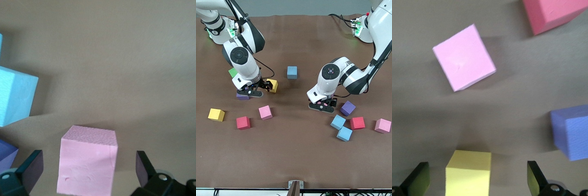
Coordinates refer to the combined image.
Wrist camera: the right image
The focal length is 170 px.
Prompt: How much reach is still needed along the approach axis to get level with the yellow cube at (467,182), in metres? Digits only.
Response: 0.060

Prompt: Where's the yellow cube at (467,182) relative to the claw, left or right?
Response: left

